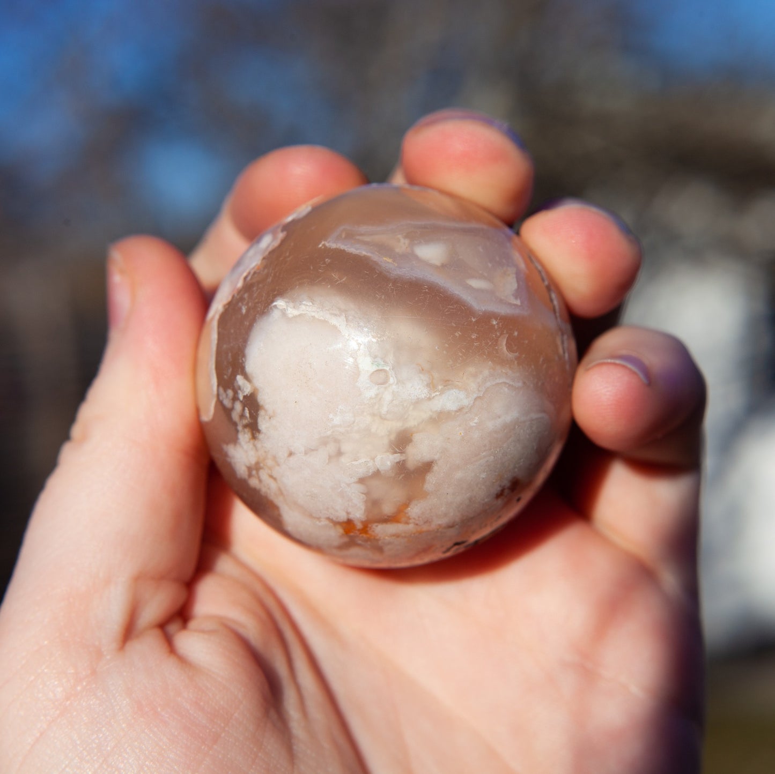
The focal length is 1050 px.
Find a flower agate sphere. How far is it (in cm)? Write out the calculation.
Position in the image: (386, 377)
Endpoints: (290, 535), (485, 213)
Apparent span = √((485 − 290)² + (535 − 213)²) = 376 px
Real span ≈ 5.2 cm
Depth = focal length × real span ÷ apparent span = 1050 × 5.2 ÷ 376 = 14.5 cm
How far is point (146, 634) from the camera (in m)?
0.146
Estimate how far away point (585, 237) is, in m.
0.163
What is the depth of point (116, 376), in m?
0.160
